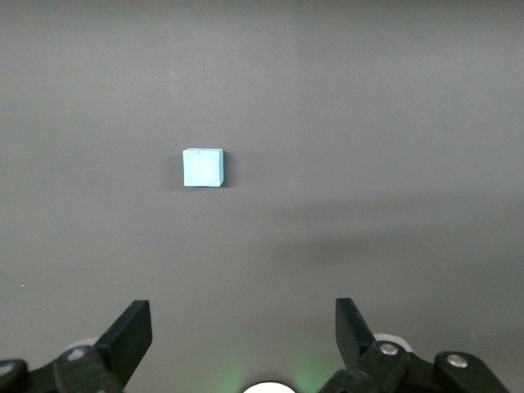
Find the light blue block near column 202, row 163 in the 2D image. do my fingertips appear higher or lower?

In the 2D image, the fingertips appear lower than the light blue block near column 202, row 163.

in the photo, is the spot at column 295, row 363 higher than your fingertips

No.

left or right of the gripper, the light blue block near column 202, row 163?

With respect to the fingers, the light blue block near column 202, row 163 is located on the left.

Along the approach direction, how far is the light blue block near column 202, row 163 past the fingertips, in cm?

Looking down the gripper's axis, the fingertips are behind the light blue block near column 202, row 163 by 36.7cm.

